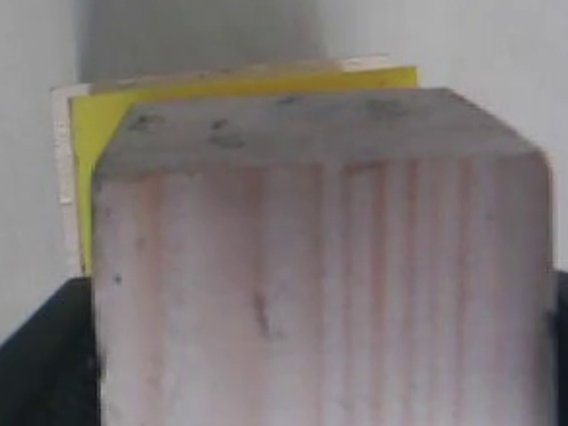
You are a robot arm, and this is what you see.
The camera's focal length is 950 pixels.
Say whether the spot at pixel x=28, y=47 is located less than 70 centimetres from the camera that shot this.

yes

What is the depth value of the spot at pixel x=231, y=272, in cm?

8.7 centimetres

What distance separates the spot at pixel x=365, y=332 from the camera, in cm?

8.9 centimetres

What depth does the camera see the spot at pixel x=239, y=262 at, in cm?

8.7 centimetres

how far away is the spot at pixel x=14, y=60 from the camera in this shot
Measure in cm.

29.4 centimetres

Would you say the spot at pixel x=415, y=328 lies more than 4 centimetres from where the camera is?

yes

